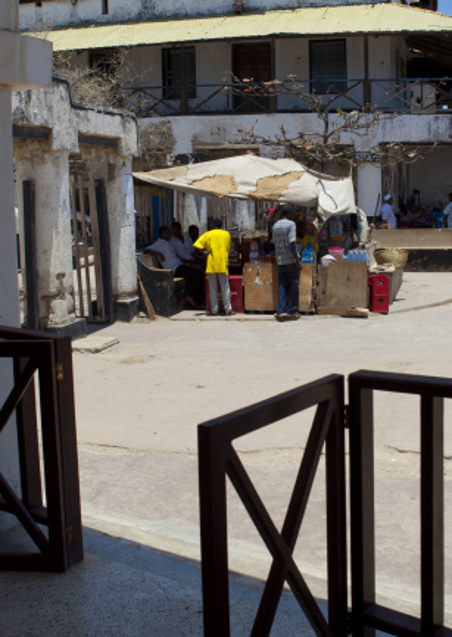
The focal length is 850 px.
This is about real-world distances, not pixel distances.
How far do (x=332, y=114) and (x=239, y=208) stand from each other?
400 centimetres

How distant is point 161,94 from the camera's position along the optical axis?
25.6 metres

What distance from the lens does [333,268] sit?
12.5 metres

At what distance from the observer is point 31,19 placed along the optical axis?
89.0 feet

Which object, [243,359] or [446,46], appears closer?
[243,359]

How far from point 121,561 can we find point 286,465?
2.17 m

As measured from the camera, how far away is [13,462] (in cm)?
421

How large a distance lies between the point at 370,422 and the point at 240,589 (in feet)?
3.60

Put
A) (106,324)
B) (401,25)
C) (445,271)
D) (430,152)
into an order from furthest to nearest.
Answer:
1. (430,152)
2. (401,25)
3. (445,271)
4. (106,324)

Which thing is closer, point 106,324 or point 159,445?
point 159,445

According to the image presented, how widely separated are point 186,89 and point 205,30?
5.98 ft

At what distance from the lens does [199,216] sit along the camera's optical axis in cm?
2103

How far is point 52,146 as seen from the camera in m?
9.76

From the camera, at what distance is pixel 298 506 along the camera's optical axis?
2.71 metres

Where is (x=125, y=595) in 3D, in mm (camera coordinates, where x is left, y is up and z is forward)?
(400, -1105, 3506)

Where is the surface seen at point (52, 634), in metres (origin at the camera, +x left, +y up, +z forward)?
(0.64, -1.16, 3.23)

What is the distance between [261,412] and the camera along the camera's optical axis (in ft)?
8.14

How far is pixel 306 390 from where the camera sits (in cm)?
266

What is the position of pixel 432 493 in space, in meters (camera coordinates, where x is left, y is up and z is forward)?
(-0.66, -0.55, 2.74)

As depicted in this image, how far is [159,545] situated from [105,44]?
2136cm

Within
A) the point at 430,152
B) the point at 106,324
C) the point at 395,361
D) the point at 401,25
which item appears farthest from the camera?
the point at 430,152

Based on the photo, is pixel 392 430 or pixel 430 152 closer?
pixel 392 430

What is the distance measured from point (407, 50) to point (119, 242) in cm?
1855
